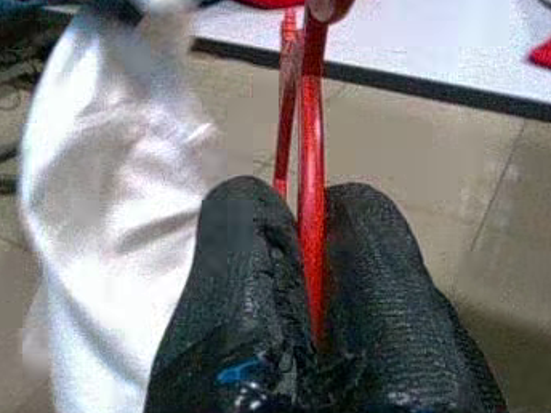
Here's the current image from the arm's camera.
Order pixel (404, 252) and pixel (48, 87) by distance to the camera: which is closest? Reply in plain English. Weighing pixel (404, 252) against pixel (48, 87) for camera distance, the nearer is pixel (404, 252).
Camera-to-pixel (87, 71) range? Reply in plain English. Seen from the camera, pixel (87, 71) lies at a depth of 245mm.
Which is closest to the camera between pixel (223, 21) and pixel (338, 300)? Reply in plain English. The nearer to the camera, of pixel (223, 21) and pixel (338, 300), is pixel (338, 300).
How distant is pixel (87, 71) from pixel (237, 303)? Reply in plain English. Going straight from pixel (237, 303) to pixel (87, 71) covers 203mm.
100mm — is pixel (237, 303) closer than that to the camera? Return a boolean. true
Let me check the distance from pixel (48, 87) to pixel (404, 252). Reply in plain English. The direct distance between pixel (48, 87) and pixel (404, 252) works out to 203mm.
